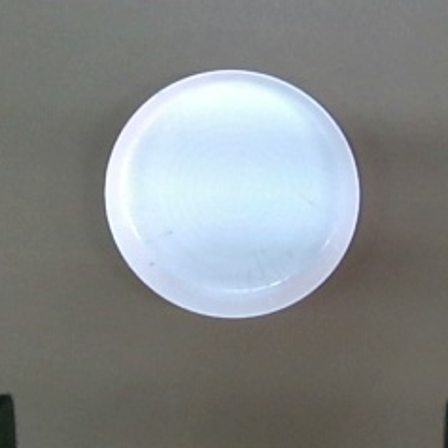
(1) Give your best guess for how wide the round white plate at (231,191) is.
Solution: Best guess: 18.4cm.
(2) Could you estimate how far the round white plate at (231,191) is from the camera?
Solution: About 54.3cm.
